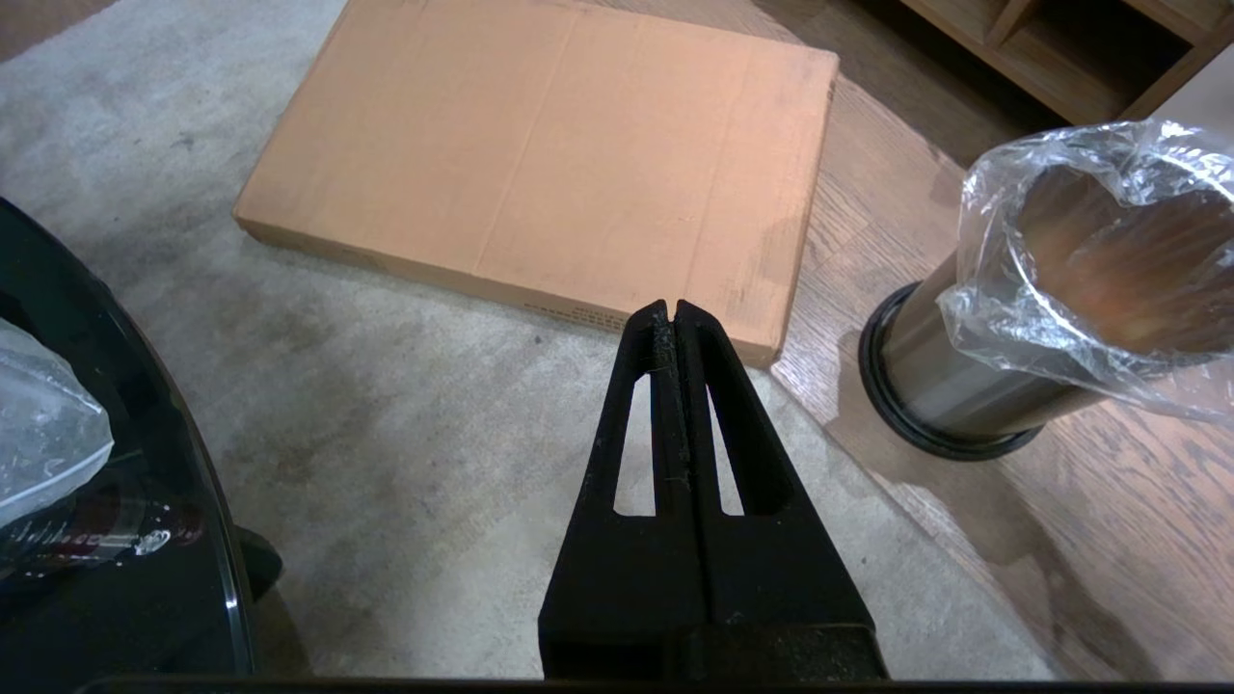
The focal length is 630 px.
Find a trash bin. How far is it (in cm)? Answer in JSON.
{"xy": [1060, 203], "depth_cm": 52.9}
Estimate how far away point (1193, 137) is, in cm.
49.6
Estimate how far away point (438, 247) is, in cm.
76.2
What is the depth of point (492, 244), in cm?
76.4
